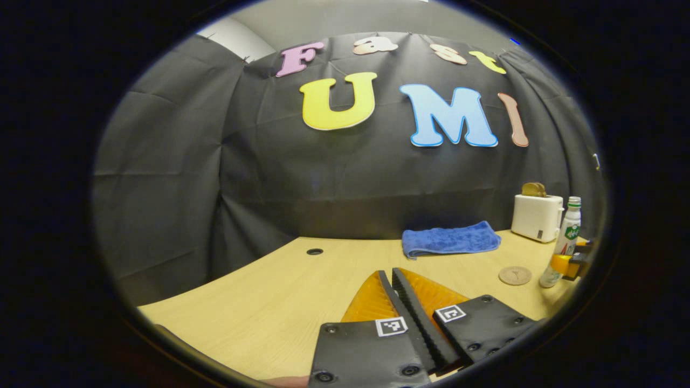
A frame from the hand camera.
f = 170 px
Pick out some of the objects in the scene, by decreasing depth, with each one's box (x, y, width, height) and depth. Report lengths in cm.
1. colorful foam letter: [299, 72, 78, 58]; 64.3 cm
2. colorful foam letter: [399, 84, 99, 63]; 53.6 cm
3. blue towel: [402, 221, 99, 37]; 41.5 cm

